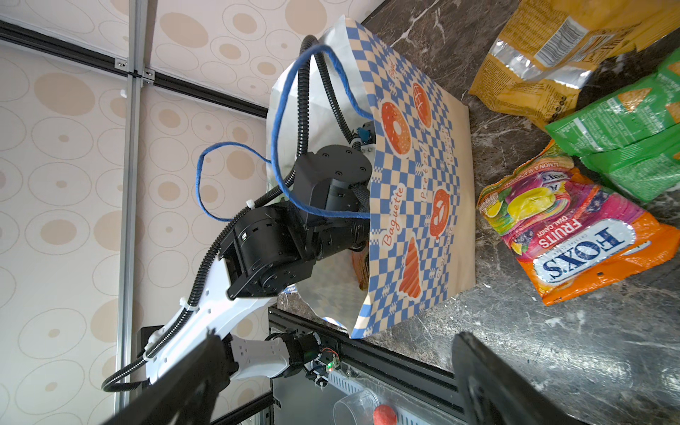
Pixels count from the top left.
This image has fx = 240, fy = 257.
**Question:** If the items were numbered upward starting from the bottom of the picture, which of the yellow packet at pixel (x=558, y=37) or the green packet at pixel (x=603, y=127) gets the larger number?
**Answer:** the yellow packet

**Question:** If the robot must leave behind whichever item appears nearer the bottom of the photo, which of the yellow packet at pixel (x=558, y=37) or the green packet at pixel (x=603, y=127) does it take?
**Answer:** the yellow packet

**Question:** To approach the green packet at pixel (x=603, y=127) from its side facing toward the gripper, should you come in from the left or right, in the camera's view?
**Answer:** left

